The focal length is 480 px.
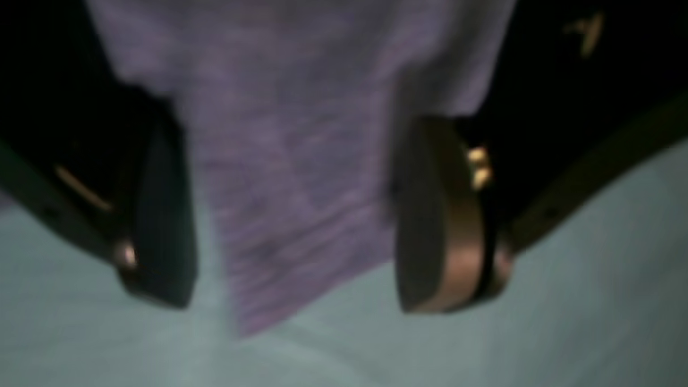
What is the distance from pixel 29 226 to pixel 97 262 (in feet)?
0.05

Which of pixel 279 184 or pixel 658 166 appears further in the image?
pixel 658 166

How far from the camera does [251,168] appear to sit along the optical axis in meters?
0.13

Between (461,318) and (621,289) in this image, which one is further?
(621,289)

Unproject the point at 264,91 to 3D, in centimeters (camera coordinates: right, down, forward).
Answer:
(-1.9, -2.5, 11.8)

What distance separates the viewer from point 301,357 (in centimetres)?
14.1

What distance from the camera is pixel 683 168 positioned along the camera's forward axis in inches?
13.00

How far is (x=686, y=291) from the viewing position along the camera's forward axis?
35.0 cm

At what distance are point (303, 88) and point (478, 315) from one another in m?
0.12

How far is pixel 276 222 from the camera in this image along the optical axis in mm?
135

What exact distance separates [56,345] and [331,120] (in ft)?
0.29

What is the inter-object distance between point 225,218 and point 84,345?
45mm

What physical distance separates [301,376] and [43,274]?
0.256 feet

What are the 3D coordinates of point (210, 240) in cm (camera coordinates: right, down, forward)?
(-3.5, 1.2, 12.2)

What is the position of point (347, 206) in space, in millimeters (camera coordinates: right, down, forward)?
(1, 4, 152)

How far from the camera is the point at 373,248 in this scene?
0.524 feet

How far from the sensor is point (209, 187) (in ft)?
0.40

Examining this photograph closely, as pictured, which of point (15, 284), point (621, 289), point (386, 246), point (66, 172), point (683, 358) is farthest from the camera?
point (683, 358)

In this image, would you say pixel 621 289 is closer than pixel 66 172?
No

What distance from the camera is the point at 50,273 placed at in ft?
0.32

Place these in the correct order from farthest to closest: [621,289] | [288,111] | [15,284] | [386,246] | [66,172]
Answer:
[621,289] → [386,246] → [288,111] → [15,284] → [66,172]

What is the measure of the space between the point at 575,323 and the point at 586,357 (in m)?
0.03

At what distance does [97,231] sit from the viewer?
6.6 centimetres
